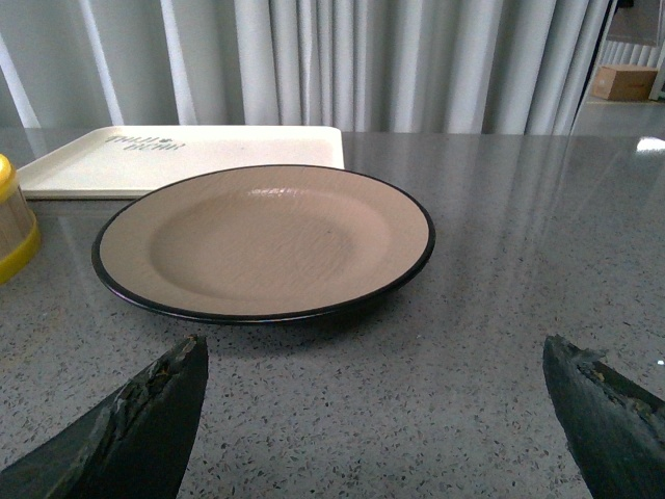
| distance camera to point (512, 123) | 69.0 cm |
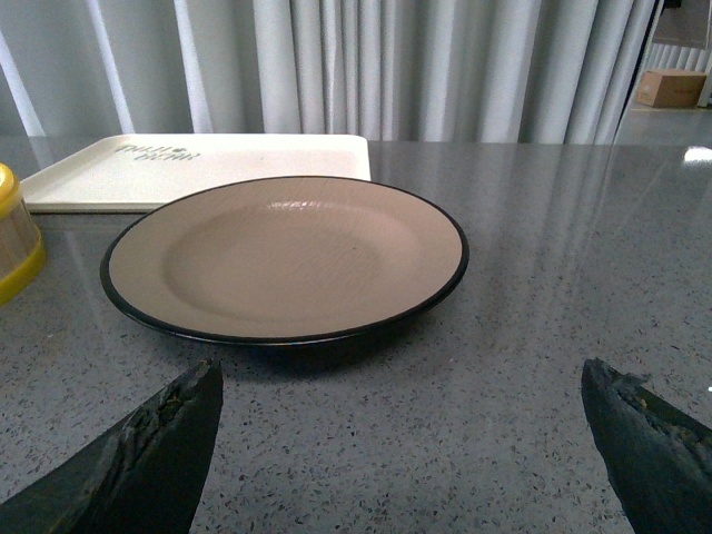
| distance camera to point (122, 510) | 6.5 cm |
